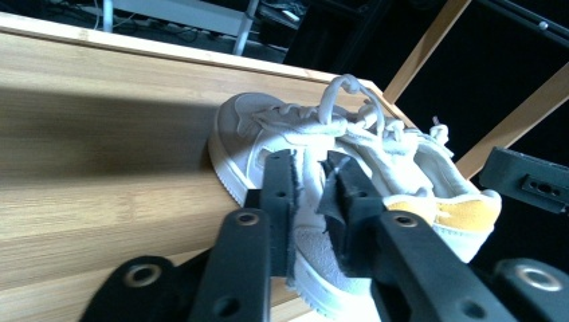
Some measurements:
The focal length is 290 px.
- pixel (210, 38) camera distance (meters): 2.094
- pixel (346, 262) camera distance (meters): 0.082
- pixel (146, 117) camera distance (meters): 0.196
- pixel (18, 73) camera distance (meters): 0.176
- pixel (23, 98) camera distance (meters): 0.165
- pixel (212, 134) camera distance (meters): 0.181
